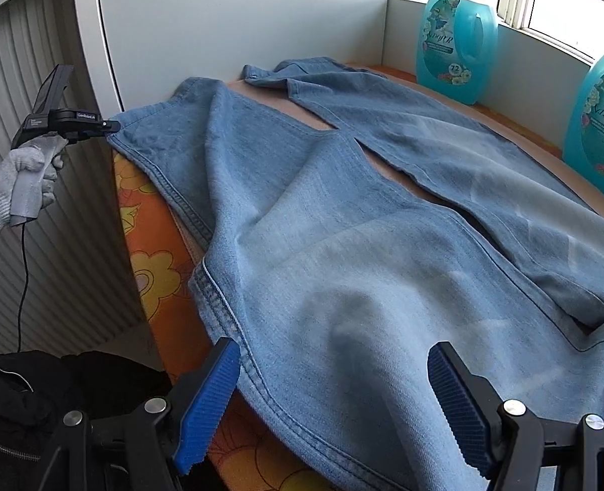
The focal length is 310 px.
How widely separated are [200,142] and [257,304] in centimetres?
25.4

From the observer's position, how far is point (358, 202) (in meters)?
0.26

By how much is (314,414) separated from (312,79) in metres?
0.50

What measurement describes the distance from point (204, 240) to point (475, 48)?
0.56 metres

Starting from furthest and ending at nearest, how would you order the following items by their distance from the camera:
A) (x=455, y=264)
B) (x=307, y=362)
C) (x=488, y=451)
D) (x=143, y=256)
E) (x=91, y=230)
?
(x=91, y=230)
(x=143, y=256)
(x=455, y=264)
(x=307, y=362)
(x=488, y=451)

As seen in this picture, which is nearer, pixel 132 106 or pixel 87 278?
pixel 132 106

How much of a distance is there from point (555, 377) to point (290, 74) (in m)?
0.60

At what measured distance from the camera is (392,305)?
171 mm

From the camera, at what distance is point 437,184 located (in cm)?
28.1

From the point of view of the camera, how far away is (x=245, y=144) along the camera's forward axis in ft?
1.11

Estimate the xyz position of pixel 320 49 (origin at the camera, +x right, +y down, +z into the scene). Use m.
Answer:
(0.030, -0.417, 0.561)

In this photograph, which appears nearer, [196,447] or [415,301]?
[196,447]

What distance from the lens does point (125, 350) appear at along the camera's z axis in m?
0.94

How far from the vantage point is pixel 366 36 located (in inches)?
23.19

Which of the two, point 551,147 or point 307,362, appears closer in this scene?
point 307,362

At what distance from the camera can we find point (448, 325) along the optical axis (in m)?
0.17

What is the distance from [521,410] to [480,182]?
26.8 centimetres

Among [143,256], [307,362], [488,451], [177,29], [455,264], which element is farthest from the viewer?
[177,29]

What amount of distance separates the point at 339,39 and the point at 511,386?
0.69m

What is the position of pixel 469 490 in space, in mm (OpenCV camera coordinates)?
(79, 118, 97)

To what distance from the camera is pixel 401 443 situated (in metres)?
0.12

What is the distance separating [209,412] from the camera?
8.2 centimetres

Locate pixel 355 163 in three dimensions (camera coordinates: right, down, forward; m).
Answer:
(0.051, -0.081, 0.291)
